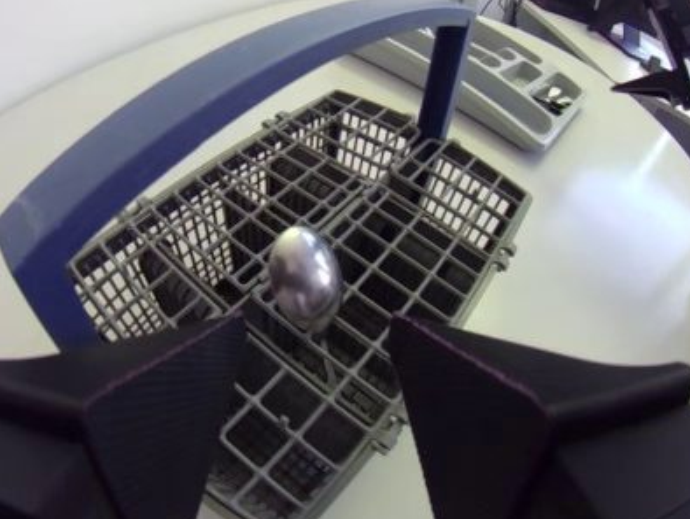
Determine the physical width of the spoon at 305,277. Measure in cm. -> Approximately 2.3 centimeters.
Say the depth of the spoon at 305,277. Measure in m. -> Approximately 0.127 meters.
